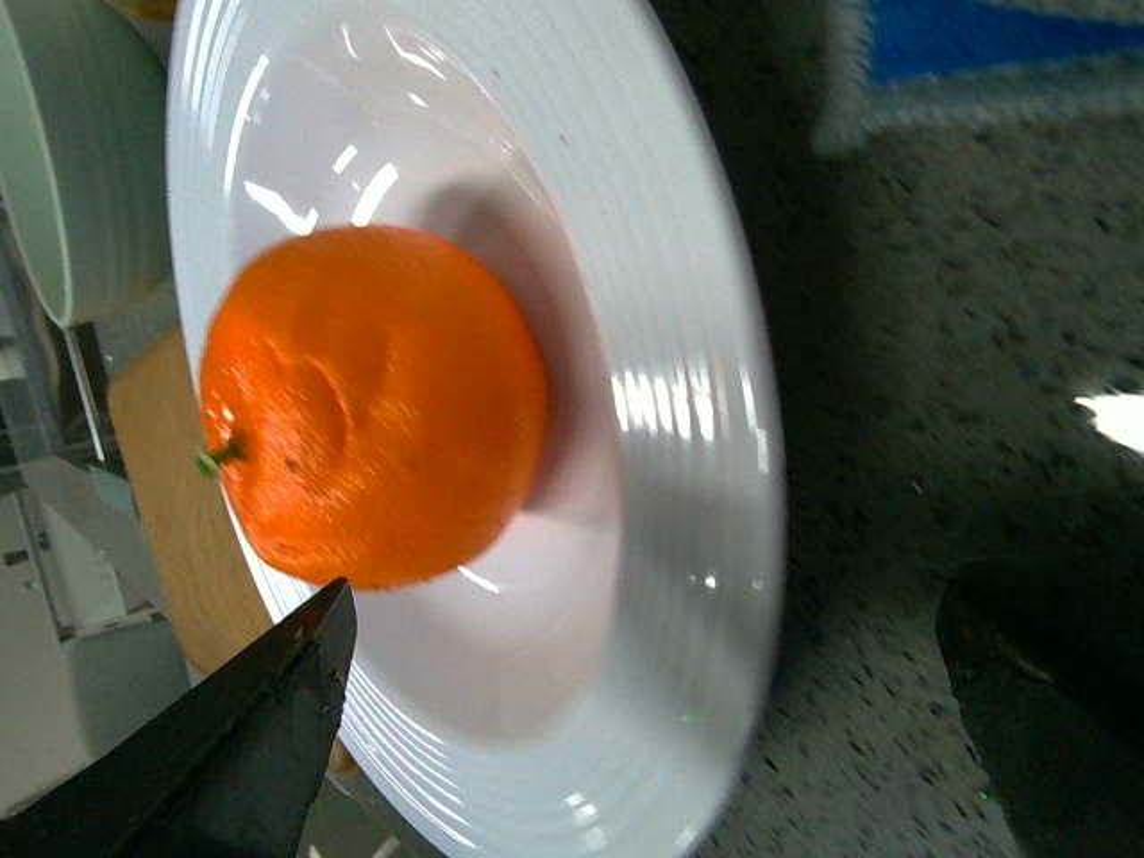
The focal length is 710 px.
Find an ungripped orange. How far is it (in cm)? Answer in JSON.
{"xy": [376, 392], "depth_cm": 11.7}
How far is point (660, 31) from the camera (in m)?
0.077
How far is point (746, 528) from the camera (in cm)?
8.4
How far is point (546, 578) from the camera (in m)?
0.161
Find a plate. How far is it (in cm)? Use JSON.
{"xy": [506, 683], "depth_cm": 16.3}
